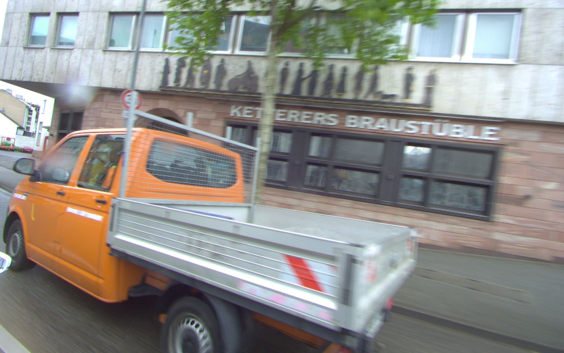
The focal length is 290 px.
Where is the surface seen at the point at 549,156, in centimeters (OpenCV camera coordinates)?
(769, -79, 838)

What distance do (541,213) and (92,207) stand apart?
10849 mm

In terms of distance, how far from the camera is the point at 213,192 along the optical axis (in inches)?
123

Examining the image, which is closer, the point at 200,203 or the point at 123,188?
the point at 123,188

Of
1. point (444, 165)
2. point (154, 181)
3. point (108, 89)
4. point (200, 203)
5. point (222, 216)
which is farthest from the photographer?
point (444, 165)

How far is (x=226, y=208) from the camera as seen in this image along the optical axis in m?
3.26

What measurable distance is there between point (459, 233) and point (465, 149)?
99.2 inches

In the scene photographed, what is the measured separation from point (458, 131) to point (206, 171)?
28.9 feet

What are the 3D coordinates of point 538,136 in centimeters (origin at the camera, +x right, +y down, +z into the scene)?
(745, -133, 846)

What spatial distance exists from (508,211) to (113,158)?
10135 mm

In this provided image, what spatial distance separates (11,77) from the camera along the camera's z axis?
13.7 metres

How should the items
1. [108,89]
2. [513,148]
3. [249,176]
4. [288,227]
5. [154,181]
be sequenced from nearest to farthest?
[154,181] → [249,176] → [288,227] → [513,148] → [108,89]

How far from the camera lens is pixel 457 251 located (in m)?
8.87

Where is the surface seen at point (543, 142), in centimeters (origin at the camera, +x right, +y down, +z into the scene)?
(761, -119, 846)

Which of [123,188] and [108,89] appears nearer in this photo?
[123,188]

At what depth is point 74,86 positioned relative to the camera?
41.9 ft

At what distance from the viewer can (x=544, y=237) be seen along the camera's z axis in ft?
27.3

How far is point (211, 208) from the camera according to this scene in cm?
302

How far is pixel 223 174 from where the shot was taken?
10.4 feet

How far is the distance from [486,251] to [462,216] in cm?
117

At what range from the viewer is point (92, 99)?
13.3 metres

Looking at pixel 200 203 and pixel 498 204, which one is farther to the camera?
pixel 498 204

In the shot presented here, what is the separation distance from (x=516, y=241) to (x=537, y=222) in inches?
29.9
